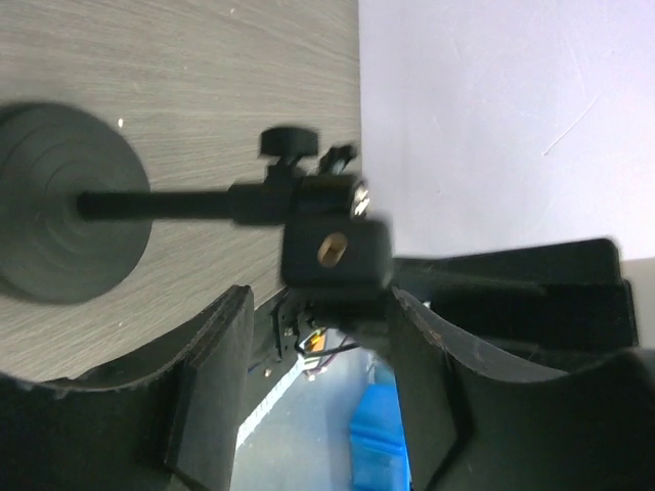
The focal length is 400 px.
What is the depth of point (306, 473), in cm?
56.9
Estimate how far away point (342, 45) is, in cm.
61.3
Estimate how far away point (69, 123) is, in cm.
21.4
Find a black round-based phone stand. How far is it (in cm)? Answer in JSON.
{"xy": [59, 152], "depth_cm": 20.8}
